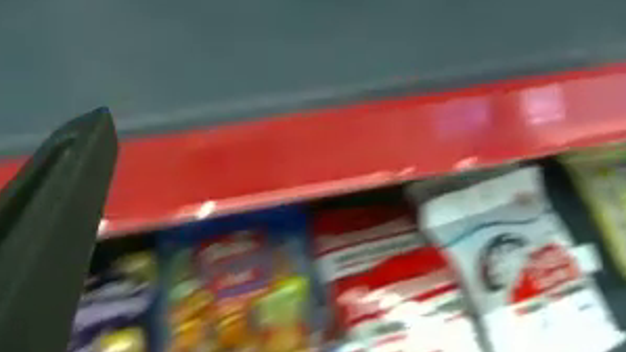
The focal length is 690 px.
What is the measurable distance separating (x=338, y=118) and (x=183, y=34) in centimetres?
10.7

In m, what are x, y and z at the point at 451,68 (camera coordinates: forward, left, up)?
(0.328, -0.067, 0.051)

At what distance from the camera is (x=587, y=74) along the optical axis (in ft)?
1.077

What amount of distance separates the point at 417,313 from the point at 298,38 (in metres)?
0.378

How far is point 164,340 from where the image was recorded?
0.662 metres

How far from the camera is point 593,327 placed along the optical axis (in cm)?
66.4

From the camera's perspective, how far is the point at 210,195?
1.043 ft

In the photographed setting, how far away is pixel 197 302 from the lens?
26.74 inches

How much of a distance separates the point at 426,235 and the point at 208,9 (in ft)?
1.341

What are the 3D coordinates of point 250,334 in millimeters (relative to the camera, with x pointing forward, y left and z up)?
(656, 57, -150)

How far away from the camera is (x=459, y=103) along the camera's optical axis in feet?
1.050

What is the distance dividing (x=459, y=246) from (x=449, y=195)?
2.20 inches

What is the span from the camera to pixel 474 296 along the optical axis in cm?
67.5

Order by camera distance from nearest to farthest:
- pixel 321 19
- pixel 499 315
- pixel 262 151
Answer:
pixel 262 151 → pixel 321 19 → pixel 499 315

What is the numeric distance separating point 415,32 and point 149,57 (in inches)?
5.38

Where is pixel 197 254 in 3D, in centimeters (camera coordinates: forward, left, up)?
(71.5, 11.6, -8.2)

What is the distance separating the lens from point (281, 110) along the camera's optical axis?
314 millimetres

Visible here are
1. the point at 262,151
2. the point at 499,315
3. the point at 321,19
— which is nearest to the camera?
the point at 262,151

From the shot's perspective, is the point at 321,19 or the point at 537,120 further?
the point at 321,19

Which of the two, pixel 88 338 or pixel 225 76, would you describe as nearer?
pixel 225 76

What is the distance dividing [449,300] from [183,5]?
1.320ft

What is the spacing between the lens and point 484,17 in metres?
0.361
